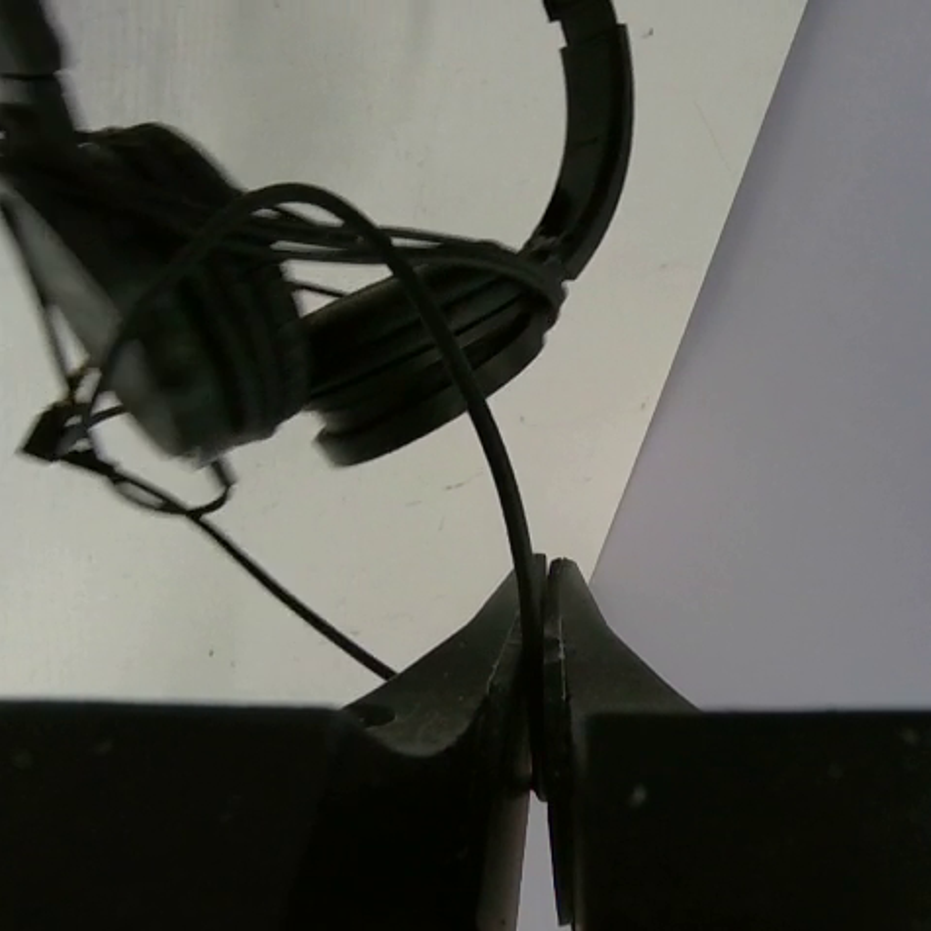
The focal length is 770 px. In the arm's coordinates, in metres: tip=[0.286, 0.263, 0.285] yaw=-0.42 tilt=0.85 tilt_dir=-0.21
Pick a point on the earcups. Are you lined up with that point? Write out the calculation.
Earcups: at (245, 353)
Spot straight below the gripper: (356, 433)
Offset right in the image ~ -0.019 m
Offset up in the image ~ 0.030 m
Image right, in the arm's axes = (cos(yaw), sin(yaw)) = (cos(-0.42), sin(-0.42)) = (0.913, -0.408)
Image up, in the arm's axes = (-sin(yaw), cos(yaw)) = (0.408, 0.913)
Move = offset right * image right + offset up * image up = -0.019 * (0.913, -0.408) + 0.030 * (0.408, 0.913) = (-0.005, 0.035) m
New position = tip + move = (0.286, 0.263) + (-0.005, 0.035) = (0.281, 0.298) m
Distance to move = sqrt((-0.005)**2 + 0.035**2) = 0.035 m
Lined up (within 0.02 m)? 0.035 >= 0.02, so no
